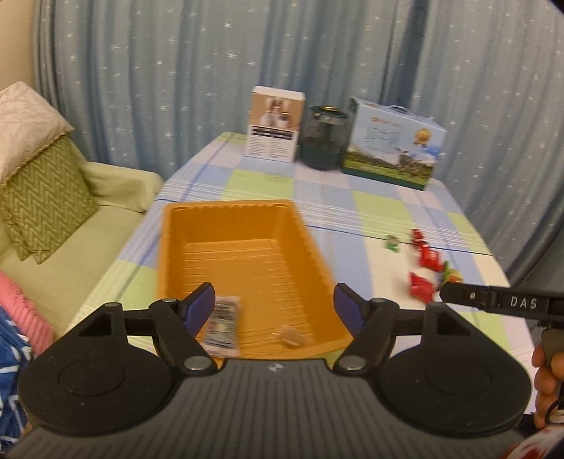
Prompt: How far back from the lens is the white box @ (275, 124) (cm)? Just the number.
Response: 65.7

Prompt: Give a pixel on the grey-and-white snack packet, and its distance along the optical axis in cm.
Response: (222, 327), 29.2 cm

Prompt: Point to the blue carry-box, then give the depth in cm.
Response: (391, 141), 64.6 cm

